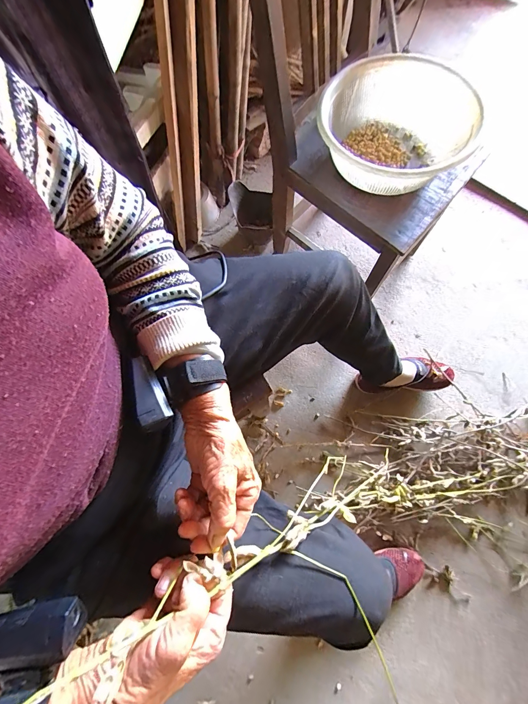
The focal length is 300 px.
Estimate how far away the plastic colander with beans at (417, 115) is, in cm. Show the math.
Edge pixels: (316, 119), (484, 119)
Physical size ≈ 30.8 cm
Size in the image = 484 − 316 = 168 px
Distance = focal length × physical size ÷ size in the image = 300 × 30.8 ÷ 168 = 55.0 cm
